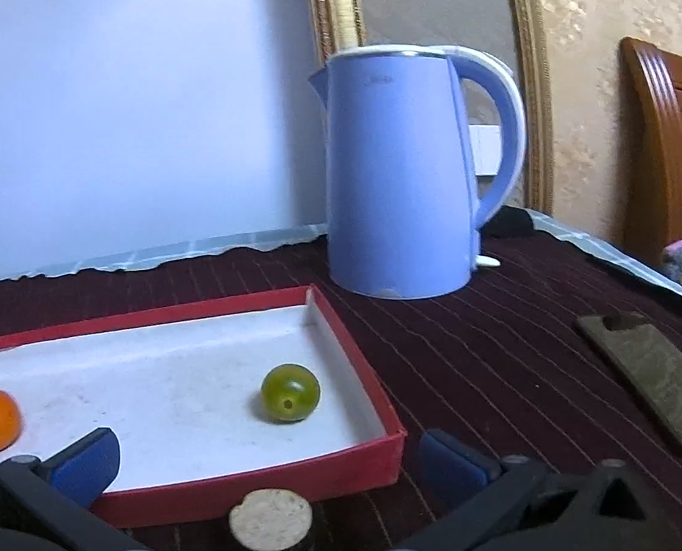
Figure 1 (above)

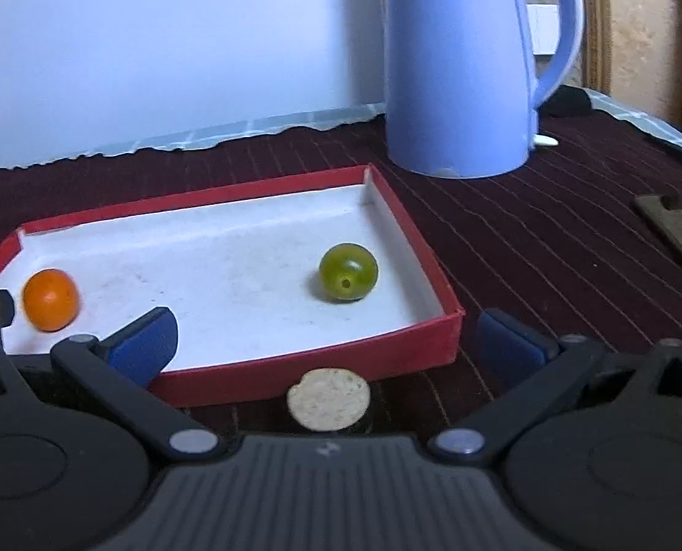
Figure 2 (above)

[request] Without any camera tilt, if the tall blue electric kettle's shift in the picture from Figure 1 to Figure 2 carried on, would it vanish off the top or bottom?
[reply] top
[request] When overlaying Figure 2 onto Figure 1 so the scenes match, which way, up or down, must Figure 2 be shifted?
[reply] down
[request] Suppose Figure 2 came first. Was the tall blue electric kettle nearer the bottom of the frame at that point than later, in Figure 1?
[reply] no
